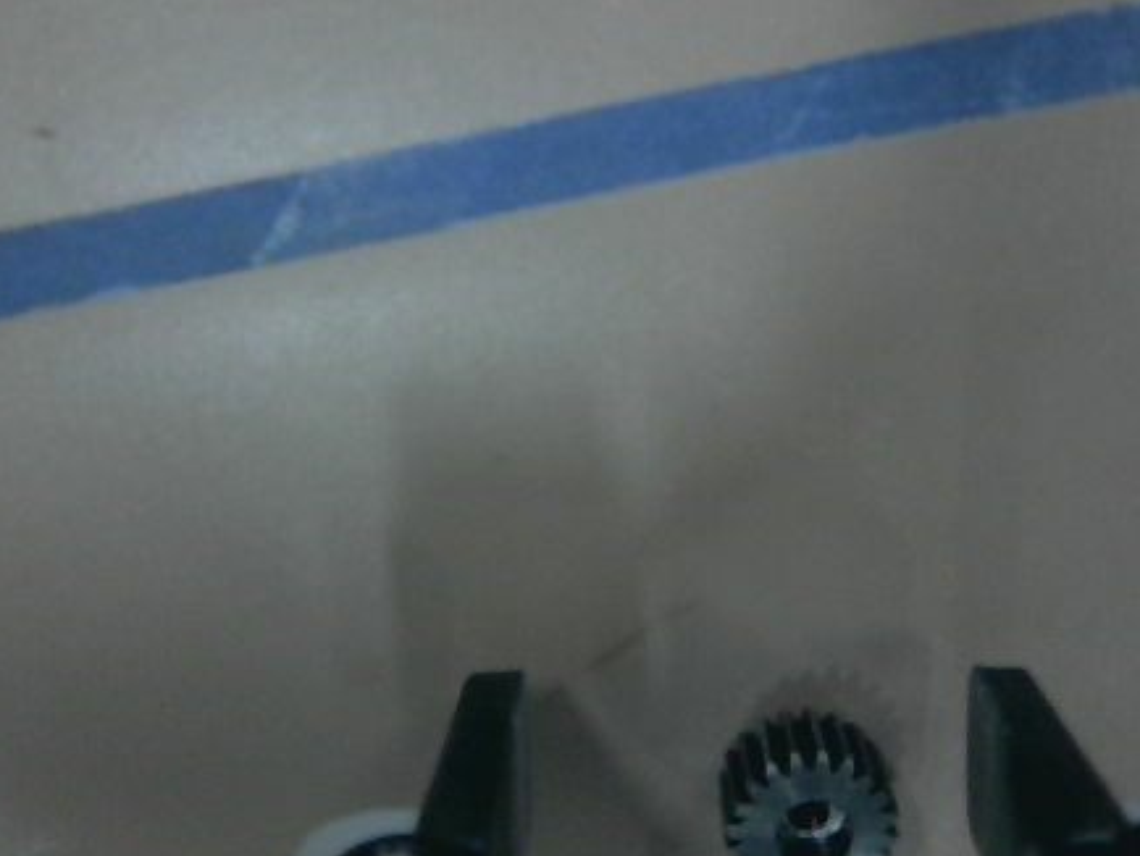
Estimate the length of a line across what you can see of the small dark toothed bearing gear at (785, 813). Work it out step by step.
Real span ≈ 2.1 cm
Edges: (725, 828), (889, 790)
Apparent span = √((889 − 725)² + (828 − 790)²) = 168 px
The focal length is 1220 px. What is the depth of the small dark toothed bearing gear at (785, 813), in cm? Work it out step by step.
Depth = focal length × real span ÷ apparent span = 1220 × 2.1 ÷ 168 = 15.2 cm
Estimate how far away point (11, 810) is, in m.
0.159
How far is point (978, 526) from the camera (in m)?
0.154
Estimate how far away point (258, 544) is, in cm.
15.2
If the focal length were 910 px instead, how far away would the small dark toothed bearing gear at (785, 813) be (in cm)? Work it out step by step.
Depth = focal length × real span ÷ apparent span = 910 × 2.1 ÷ 168 = 11.4 cm
